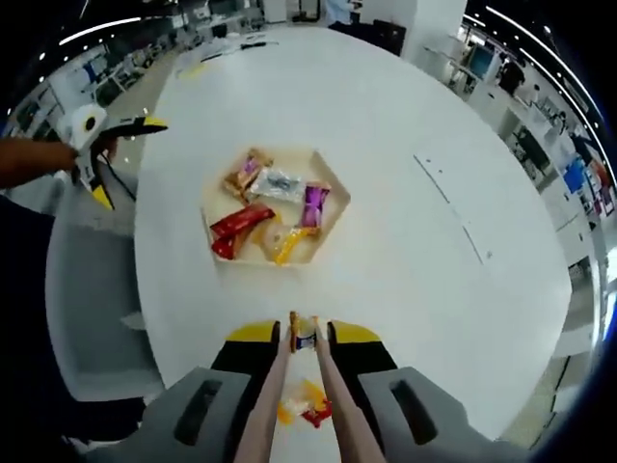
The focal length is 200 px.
### Is it more than 10 cm from the camera to the spot at pixel x=228, y=327? Return a boolean.
true

### Quick one: depth of the spot at pixel x=296, y=122 in cm? No need to be exact.
about 40 cm

### Give me the depth of the spot at pixel x=162, y=149. I need it in cm. No need to be exact.
about 38 cm

### I'd like to know the distance between the spot at pixel x=162, y=149 and the spot at pixel x=296, y=122. I need it in cm. No need to be exact.
about 33 cm

### How much farther from the viewer is the spot at pixel x=371, y=120 than the spot at pixel x=411, y=238 in cm? No need to be exact.
about 12 cm

### How much distance separates the camera from the spot at pixel x=231, y=196 in cm? No need to be exact.
about 31 cm

### please estimate depth for the spot at pixel x=226, y=173
I need it in cm. No need to be exact.
about 30 cm

